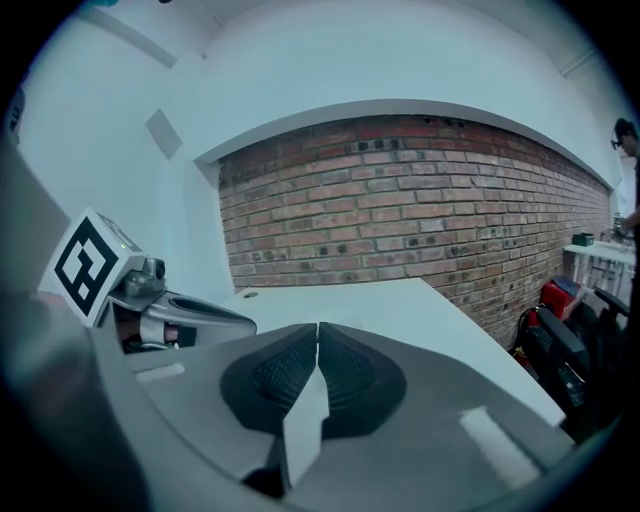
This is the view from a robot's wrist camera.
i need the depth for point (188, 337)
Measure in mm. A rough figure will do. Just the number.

90

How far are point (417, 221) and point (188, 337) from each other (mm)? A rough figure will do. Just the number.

696

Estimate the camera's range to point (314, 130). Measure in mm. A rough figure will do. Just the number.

556

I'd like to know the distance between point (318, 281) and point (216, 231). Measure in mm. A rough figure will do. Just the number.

570

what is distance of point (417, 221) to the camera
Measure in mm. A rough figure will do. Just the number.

538

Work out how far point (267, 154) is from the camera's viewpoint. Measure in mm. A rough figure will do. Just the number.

609

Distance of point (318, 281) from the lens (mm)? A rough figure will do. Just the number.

649

